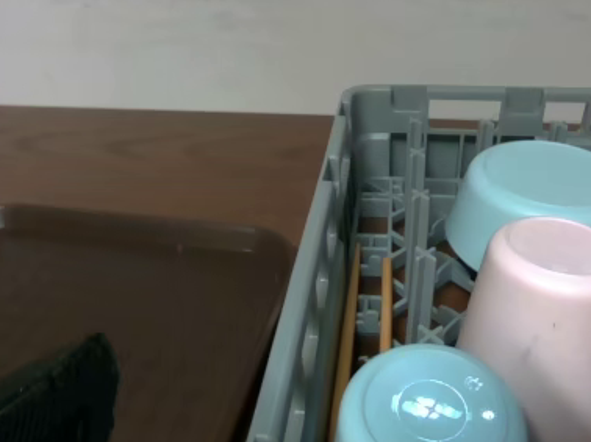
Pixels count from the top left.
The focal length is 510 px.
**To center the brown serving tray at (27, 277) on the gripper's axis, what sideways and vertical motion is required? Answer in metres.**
Left: 0.237 metres; down: 0.142 metres.

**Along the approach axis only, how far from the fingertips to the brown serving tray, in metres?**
About 0.233 metres.

